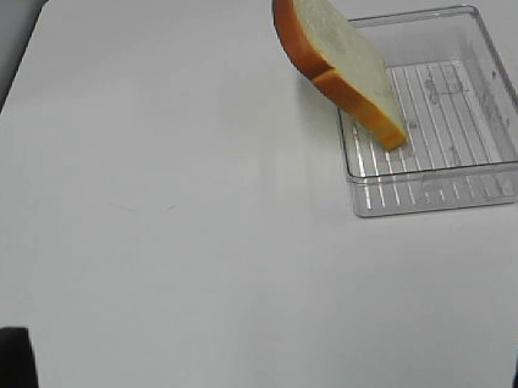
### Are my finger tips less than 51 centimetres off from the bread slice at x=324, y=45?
Yes

